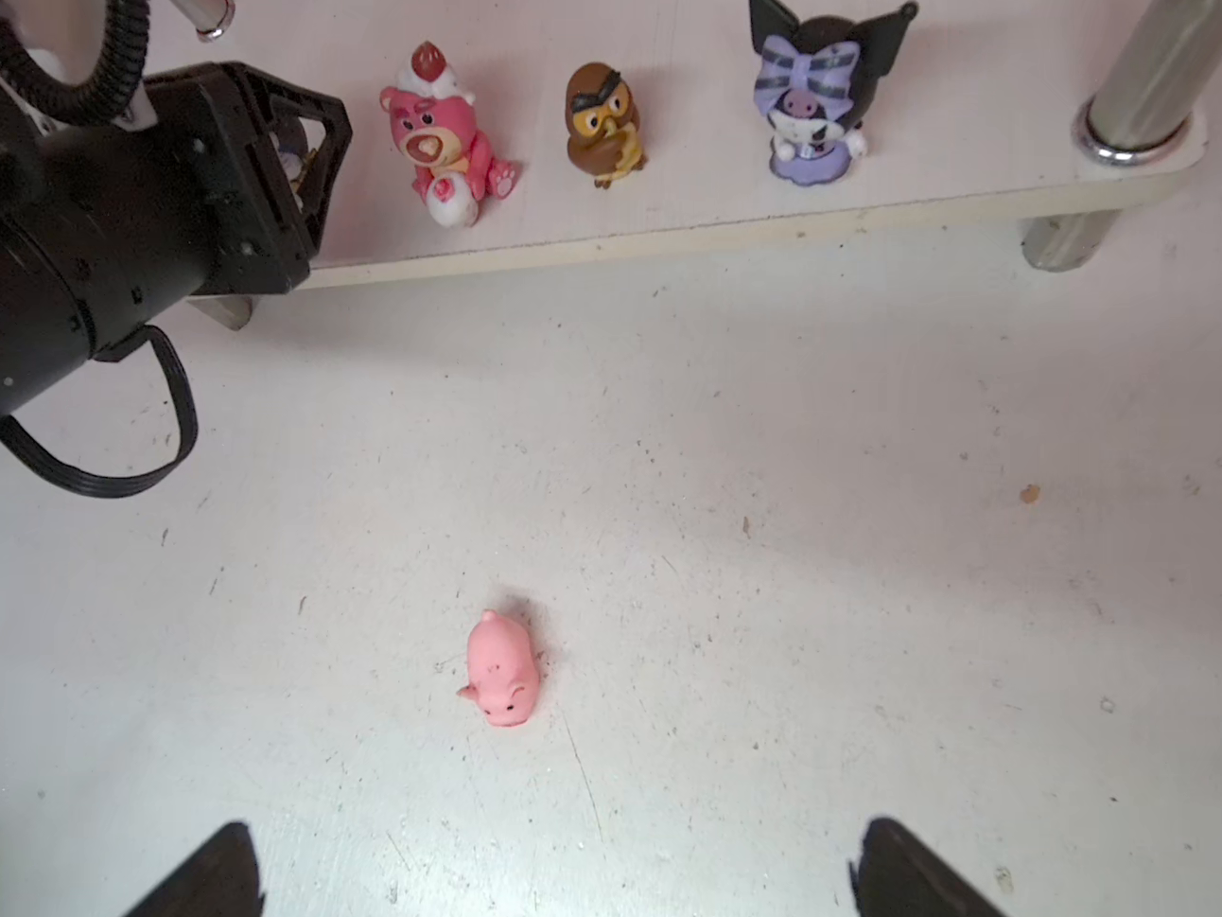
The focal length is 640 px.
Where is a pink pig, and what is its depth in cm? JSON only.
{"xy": [501, 673], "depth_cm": 29.3}
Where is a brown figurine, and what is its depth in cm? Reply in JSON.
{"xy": [601, 124], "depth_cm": 25.5}
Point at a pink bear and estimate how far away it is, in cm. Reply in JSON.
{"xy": [440, 138], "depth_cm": 27.1}
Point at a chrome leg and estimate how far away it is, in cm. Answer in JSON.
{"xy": [1168, 58], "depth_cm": 18.7}
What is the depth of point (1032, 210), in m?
0.233
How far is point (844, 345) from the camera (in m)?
0.301
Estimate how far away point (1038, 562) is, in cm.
25.5
